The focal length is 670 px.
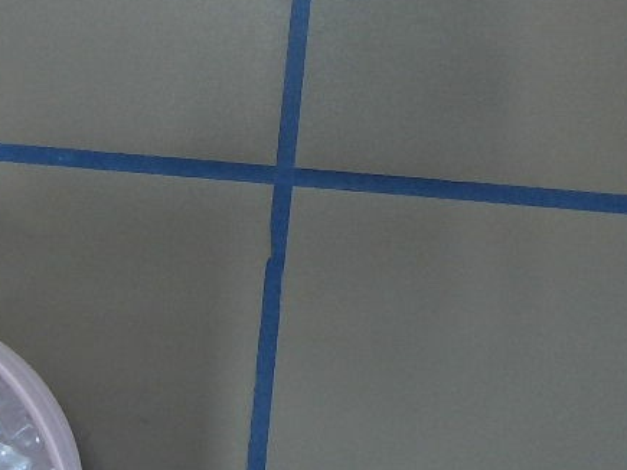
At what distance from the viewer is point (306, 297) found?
36.0 centimetres

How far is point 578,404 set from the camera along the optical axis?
1.190ft

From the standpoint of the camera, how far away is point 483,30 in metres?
0.367

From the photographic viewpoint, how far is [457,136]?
1.198 feet

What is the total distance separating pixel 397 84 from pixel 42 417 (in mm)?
242

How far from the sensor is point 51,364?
355 mm

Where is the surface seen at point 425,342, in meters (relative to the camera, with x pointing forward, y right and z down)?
(0.361, 0.060, 0.057)

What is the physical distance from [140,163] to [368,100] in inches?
5.06

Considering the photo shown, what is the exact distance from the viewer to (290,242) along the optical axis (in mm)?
361

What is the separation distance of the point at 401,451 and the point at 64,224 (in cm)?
22.0

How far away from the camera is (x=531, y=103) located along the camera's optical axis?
1.203 ft

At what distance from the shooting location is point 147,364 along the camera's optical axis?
356 millimetres

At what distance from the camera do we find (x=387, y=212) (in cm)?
36.3

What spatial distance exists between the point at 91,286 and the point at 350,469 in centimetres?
17.2

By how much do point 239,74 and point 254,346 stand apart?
149 mm

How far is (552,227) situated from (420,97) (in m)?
0.098

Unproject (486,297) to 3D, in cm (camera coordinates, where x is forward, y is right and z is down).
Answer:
(36.3, 9.1, 3.3)

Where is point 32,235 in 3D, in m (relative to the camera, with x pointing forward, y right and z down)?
(0.357, -0.155, 0.000)
